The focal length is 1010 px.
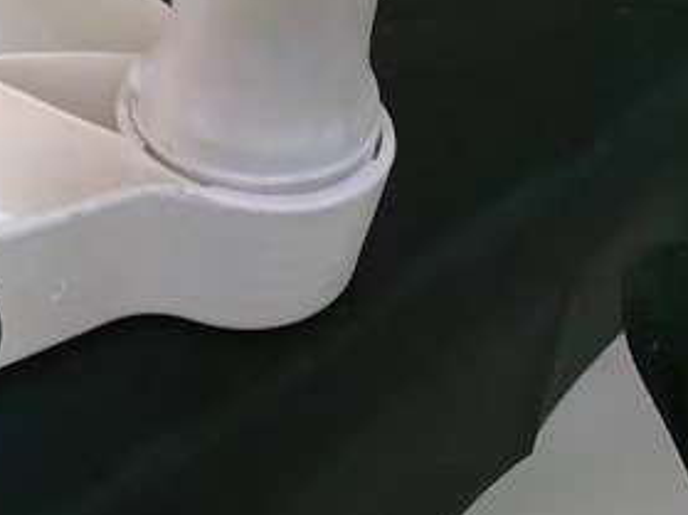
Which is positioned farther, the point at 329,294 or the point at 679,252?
the point at 329,294

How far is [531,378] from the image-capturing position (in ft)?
1.023

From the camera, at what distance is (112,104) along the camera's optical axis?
8.10 inches

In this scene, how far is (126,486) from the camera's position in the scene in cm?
18.6

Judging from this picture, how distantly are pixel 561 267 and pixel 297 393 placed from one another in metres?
0.116

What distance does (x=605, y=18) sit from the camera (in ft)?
1.190

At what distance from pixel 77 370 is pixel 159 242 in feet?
0.101

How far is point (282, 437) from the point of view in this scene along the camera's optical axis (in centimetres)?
21.7

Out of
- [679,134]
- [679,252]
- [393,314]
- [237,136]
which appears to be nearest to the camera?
[679,252]

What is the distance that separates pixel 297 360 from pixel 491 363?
3.40 inches

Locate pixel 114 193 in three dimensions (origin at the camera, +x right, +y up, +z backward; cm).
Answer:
(-4.1, 1.1, -17.4)

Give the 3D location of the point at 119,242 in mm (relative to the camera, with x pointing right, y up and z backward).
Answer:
(-41, 3, -180)

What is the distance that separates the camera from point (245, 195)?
0.187m

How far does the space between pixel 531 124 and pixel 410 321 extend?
0.088 metres

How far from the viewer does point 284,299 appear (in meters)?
0.210

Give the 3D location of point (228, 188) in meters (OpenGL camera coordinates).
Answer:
(-0.022, 0.013, -0.187)

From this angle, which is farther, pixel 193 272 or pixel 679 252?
pixel 193 272

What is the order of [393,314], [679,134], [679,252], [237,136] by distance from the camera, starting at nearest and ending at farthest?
[679,252], [237,136], [393,314], [679,134]

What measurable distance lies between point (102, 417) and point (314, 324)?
55 millimetres

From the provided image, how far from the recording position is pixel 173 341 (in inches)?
8.09

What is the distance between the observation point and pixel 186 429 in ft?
0.642

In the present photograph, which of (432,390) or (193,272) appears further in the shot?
(432,390)
